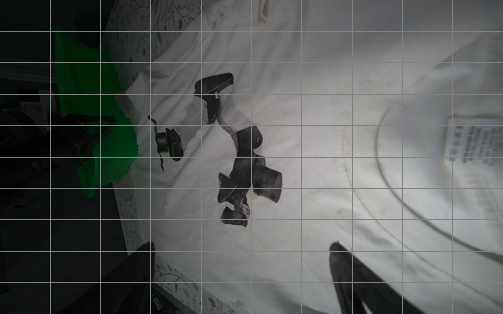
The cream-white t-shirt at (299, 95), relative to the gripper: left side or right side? right
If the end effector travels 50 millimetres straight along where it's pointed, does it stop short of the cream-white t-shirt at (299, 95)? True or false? true
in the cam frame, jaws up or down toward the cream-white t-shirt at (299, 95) up
